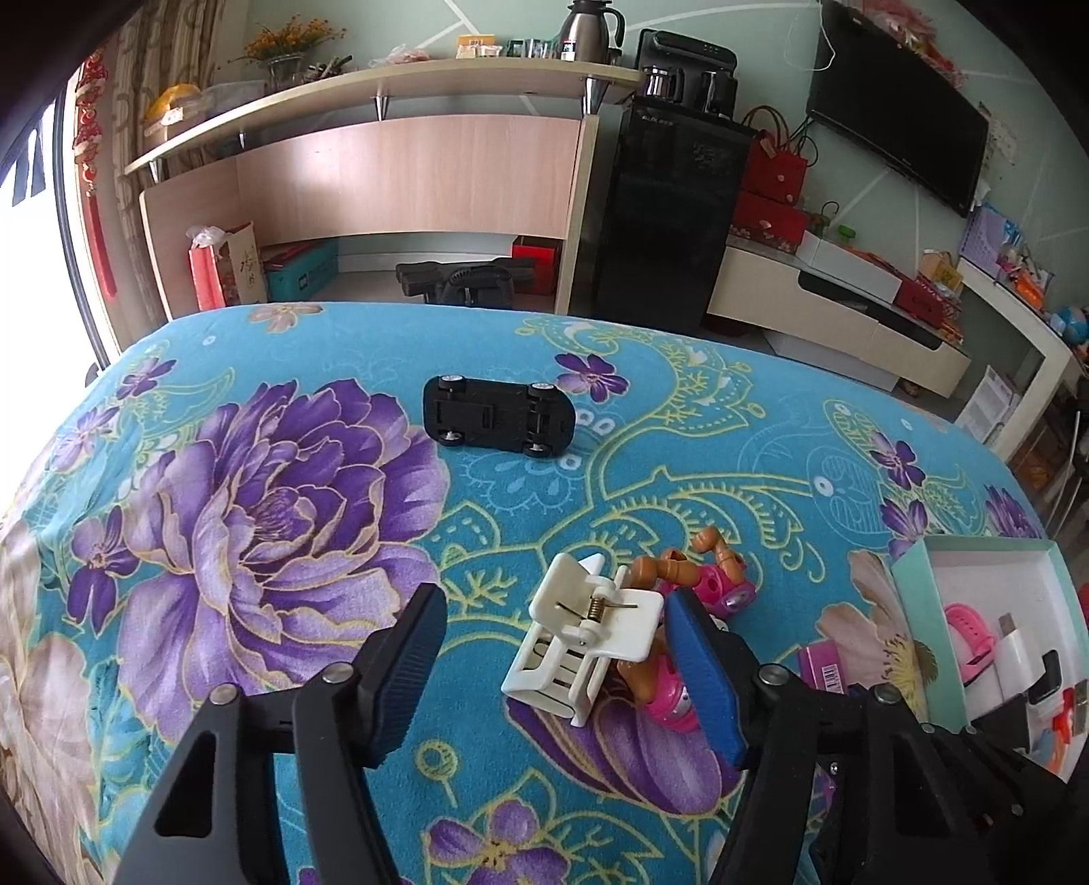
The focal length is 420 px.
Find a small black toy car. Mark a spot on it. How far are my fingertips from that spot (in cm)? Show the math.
Where the fingertips would meet: at (551, 589), depth: about 13.1 cm
Small black toy car: at (531, 419), depth: about 19.6 cm
Ahead = object depth - fingertip depth = 19.6 - 13.1 = 6.5 cm
Right of the fingertips: about -1.0 cm
Down from the fingertips: about -6.3 cm
Total distance = sqrt(ahead^2 + right^2 + down^2) = sqrt(6.5^2 + (-1.0)^2 + (-6.3)^2) = 9.1 cm
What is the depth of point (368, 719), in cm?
6.2
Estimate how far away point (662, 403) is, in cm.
23.8
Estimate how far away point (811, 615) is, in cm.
16.0
